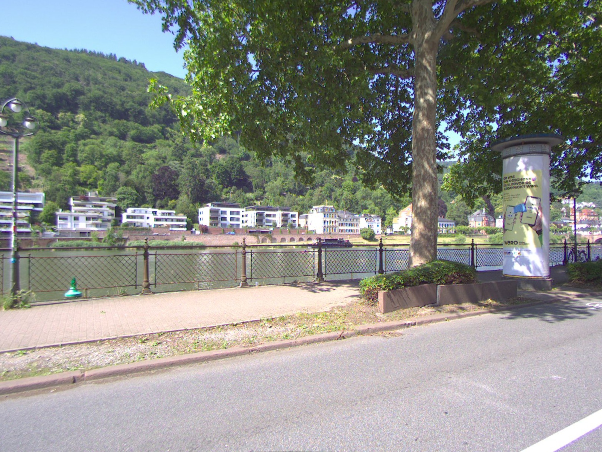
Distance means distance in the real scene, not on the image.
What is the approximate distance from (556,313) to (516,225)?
4125 mm

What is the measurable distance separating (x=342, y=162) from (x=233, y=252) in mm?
9709

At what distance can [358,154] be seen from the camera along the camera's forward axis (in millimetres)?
17323

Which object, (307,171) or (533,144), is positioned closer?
(307,171)

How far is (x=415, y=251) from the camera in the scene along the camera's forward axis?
895 cm

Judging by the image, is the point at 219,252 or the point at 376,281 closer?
the point at 376,281

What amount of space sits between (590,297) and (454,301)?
13.6ft

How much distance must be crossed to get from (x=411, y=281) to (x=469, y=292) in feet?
6.20

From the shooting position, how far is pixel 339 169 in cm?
1803

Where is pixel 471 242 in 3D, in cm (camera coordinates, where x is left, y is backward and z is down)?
(-704, -1537, 63)

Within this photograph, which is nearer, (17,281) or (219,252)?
(17,281)

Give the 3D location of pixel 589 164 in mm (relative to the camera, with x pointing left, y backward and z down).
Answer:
(-17345, -22569, -3566)

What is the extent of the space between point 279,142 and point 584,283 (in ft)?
33.3

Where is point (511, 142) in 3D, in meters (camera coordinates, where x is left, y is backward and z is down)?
(-6.49, -11.53, -2.45)

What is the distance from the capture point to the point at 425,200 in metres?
8.91

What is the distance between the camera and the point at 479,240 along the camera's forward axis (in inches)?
612

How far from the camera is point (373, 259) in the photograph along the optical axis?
12.5 metres

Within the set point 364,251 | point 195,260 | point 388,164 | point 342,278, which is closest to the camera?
point 195,260

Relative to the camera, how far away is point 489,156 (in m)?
18.7

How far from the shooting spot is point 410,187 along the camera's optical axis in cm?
913

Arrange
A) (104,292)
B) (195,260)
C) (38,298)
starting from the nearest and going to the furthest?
(38,298)
(104,292)
(195,260)

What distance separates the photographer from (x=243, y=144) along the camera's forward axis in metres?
10.3

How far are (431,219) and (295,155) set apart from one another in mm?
4047
